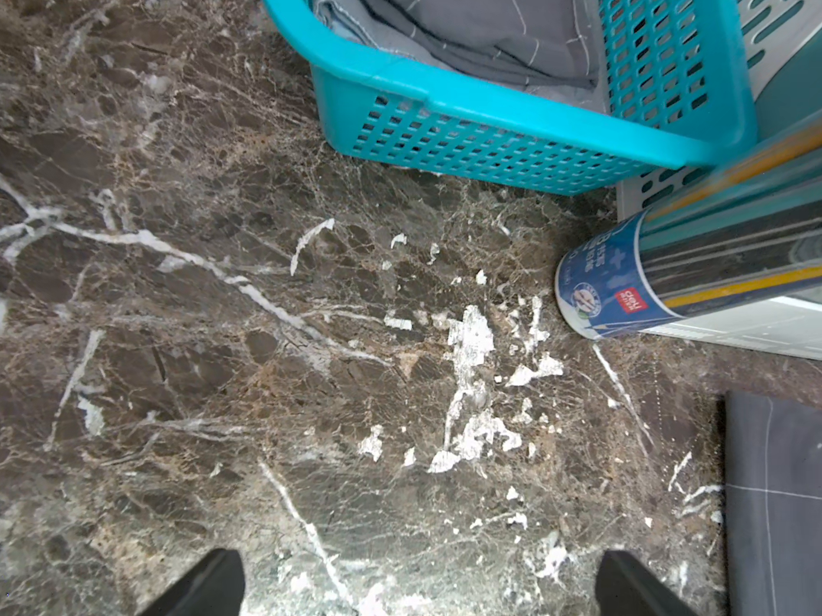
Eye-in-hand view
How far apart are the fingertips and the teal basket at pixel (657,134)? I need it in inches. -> 8.3 inches
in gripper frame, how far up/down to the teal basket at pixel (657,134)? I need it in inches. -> 3.4 inches up
